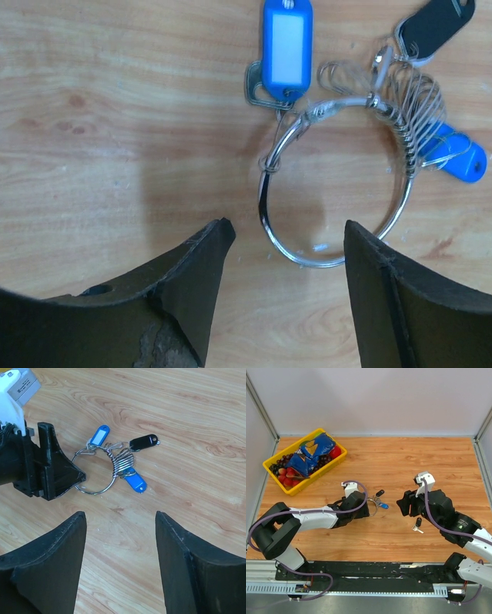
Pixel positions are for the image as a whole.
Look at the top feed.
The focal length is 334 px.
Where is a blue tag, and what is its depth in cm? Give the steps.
Position in the image: (285, 39)
Edge pixels: (262, 50), (312, 52)
Span in pixels = sqrt((312 - 262)^2 + (52 - 50)^2) = 50 px
True span: about 2.2 cm
Depth = focal length * true span / span in pixels = 334 * 2.2 / 50 = 14.7 cm
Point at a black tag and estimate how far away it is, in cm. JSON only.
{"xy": [434, 23], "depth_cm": 16.6}
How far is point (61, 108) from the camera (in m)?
0.129
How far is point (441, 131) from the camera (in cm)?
17.5
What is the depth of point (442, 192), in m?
0.187
